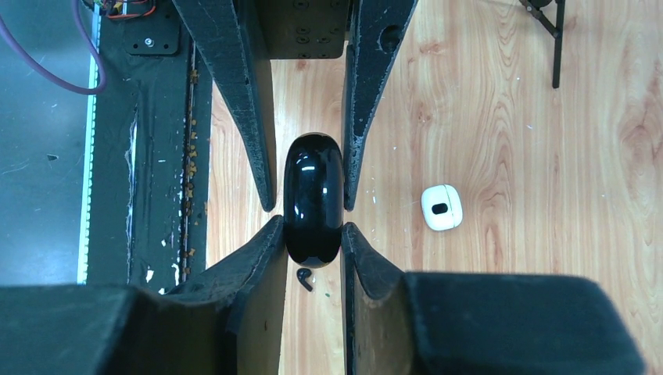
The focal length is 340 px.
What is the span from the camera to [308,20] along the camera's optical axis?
0.142 meters

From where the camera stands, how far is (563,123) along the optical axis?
1.399ft

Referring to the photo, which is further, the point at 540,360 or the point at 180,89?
the point at 180,89

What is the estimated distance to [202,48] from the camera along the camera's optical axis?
0.114 meters

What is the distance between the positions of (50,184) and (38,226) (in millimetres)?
56

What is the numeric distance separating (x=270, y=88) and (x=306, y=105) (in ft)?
0.928

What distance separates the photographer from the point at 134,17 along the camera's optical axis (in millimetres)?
433

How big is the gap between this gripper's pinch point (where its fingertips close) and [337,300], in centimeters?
29.7

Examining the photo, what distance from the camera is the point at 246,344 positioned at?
0.068m

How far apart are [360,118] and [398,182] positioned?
0.306 metres

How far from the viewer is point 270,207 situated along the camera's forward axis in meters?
0.155

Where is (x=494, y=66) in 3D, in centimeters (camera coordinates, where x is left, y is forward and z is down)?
(-21.6, 43.2, -15.4)

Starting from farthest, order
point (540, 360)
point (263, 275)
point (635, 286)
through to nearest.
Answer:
point (635, 286), point (263, 275), point (540, 360)

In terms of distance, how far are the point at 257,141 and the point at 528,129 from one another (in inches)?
16.19

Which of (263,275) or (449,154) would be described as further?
(449,154)

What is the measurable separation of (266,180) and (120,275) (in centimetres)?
38.1

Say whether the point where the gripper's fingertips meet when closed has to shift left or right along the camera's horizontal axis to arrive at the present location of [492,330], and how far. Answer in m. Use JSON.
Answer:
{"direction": "right", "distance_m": 0.021}

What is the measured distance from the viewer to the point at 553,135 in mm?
426

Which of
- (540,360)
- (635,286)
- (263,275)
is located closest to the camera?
(540,360)

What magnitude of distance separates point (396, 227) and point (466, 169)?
0.115 metres

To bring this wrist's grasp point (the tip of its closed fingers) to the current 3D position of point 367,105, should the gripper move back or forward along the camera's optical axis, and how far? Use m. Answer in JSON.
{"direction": "back", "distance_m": 0.022}

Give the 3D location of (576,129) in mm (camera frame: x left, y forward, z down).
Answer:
(-319, 426, -72)

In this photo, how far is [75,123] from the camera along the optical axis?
0.433 meters

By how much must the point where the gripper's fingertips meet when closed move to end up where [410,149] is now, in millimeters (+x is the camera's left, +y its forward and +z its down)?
(-110, 278, -64)

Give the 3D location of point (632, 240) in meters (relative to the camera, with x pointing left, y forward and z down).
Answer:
(-0.382, 0.417, 0.069)

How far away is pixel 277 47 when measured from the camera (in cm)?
16.0
